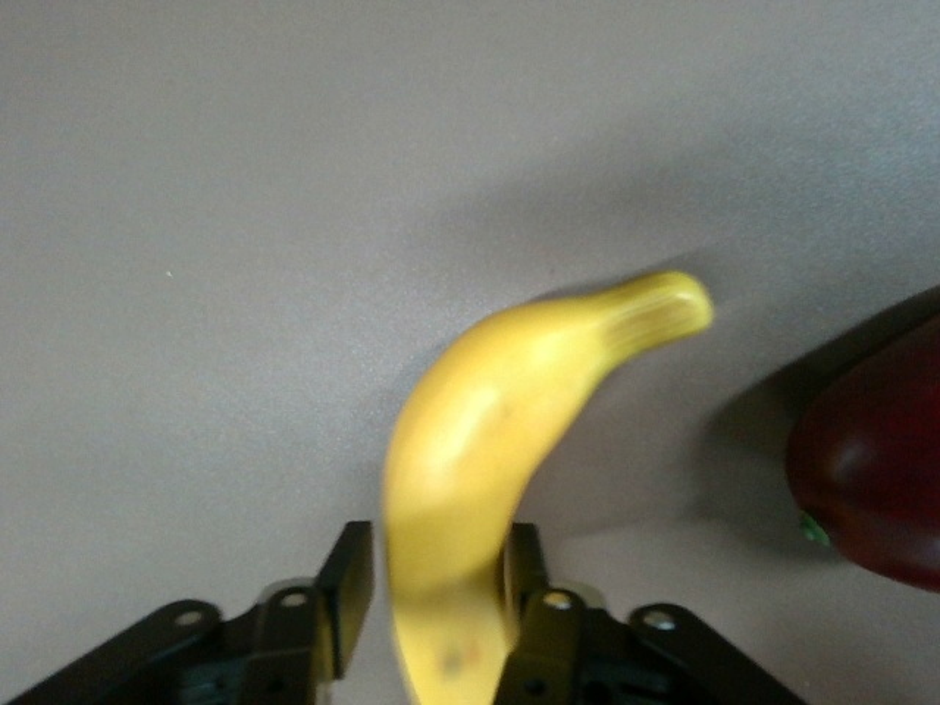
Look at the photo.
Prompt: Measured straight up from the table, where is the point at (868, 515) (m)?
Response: Around 0.043 metres

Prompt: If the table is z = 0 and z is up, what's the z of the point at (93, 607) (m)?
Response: Around 0.000 metres

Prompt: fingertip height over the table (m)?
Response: Around 0.026 metres

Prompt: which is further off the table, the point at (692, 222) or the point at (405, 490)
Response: The point at (405, 490)

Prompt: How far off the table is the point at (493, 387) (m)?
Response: Around 0.033 metres

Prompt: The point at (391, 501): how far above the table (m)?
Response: Around 0.035 metres

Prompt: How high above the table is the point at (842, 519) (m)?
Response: Around 0.039 metres

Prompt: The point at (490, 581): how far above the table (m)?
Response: Around 0.037 metres

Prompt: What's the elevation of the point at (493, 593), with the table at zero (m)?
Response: Around 0.037 metres

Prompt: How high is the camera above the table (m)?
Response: Around 0.178 metres

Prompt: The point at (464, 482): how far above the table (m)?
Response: Around 0.039 metres

